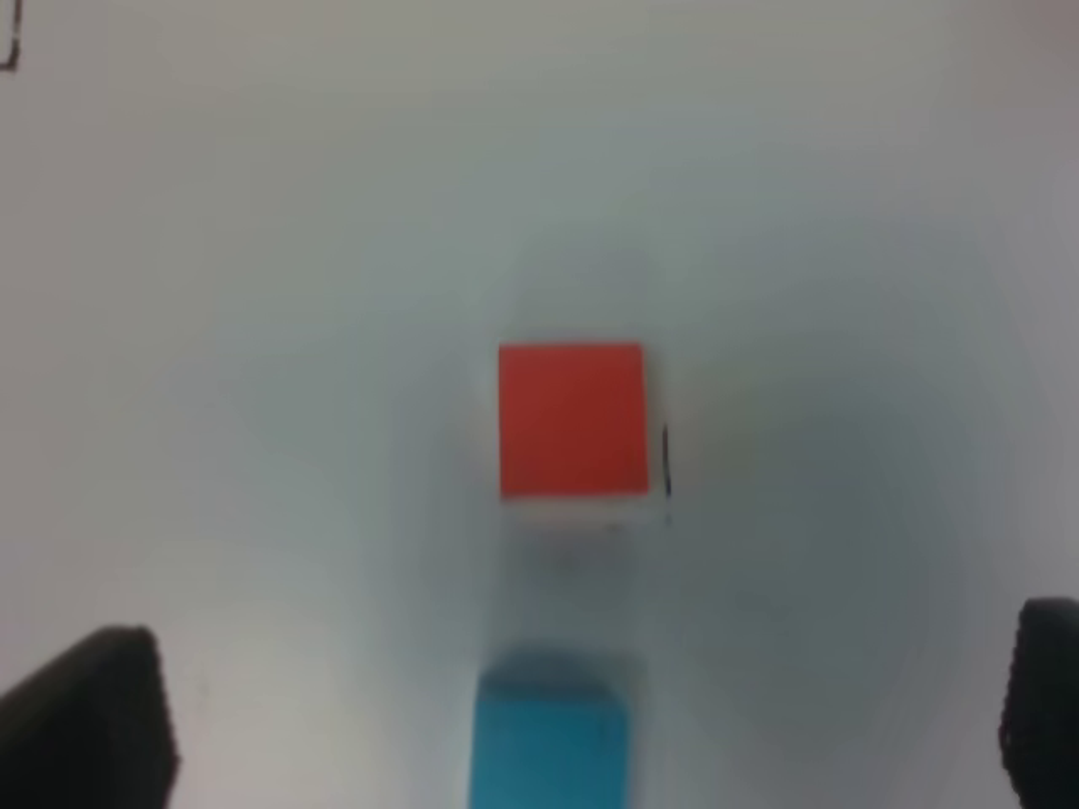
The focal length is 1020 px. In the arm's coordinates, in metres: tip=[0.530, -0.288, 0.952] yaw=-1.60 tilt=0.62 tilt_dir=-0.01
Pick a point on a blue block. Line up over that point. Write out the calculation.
Blue block: at (552, 739)
Spot straight below the gripper: (539, 651)
Gap right in the picture ≈ 0.003 m
Gap up in the picture ≈ -0.022 m
Picture right, in the arm's axes = (cos(yaw), sin(yaw)) = (cos(-1.60), sin(-1.60)) = (-0.029, -1.000)
Picture up, in the arm's axes = (-sin(yaw), cos(yaw)) = (1.000, -0.029)
Move = gap right × picture right + gap up × picture up = 0.003 × (-0.029, -1.000) + (-0.022) × (1.000, -0.029) = (-0.022, -0.002) m
New position = tip + move = (0.530, -0.288) + (-0.022, -0.002) = (0.508, -0.290) m
Distance to move = √((-0.022)² + (-0.002)²) = 0.022 m
Lined up before moving (within 0.02 m)? 0.022 ≥ 0.02, so no
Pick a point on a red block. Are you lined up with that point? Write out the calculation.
Red block: at (575, 422)
Spot straight below the gripper: (539, 651)
Gap right in the picture ≈ 0.009 m
Gap up in the picture ≈ 0.059 m
Picture right, in the arm's axes = (cos(yaw), sin(yaw)) = (cos(-1.60), sin(-1.60)) = (-0.029, -1.000)
Picture up, in the arm's axes = (-sin(yaw), cos(yaw)) = (1.000, -0.029)
Move = gap right × picture right + gap up × picture up = 0.009 × (-0.029, -1.000) + 0.059 × (1.000, -0.029) = (0.059, -0.011) m
New position = tip + move = (0.530, -0.288) + (0.059, -0.011) = (0.589, -0.299) m
Distance to move = √(0.059² + (-0.011)²) = 0.060 m
Lined up (within 0.02 m)? 0.060 ≥ 0.02, so no
